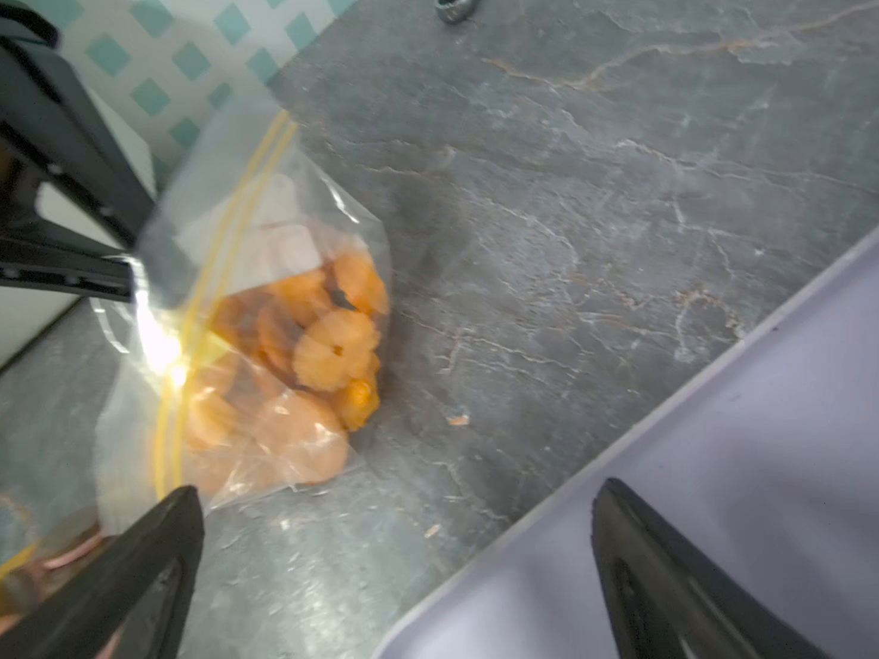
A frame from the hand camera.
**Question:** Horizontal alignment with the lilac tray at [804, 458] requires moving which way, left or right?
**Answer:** Right.

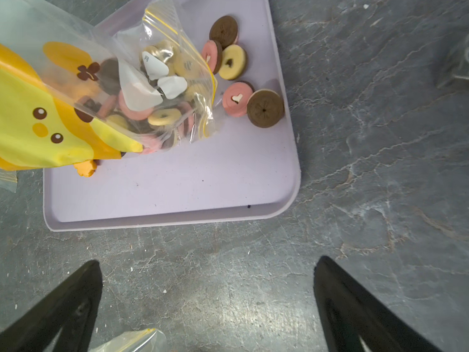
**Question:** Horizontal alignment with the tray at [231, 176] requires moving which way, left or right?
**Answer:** Right.

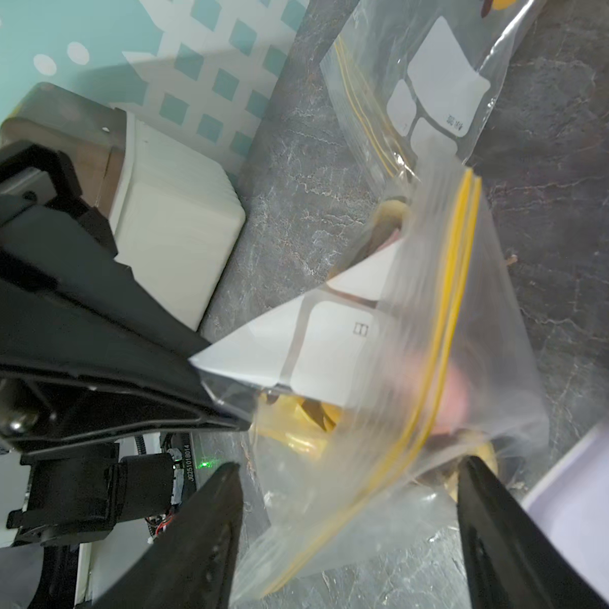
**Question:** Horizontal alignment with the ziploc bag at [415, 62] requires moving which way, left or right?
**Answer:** Right.

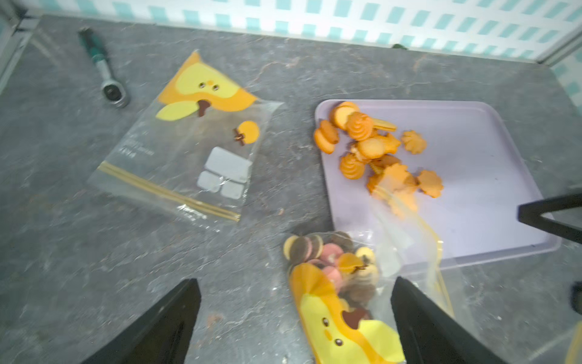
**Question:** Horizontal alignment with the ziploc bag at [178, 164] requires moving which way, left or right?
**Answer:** Left.

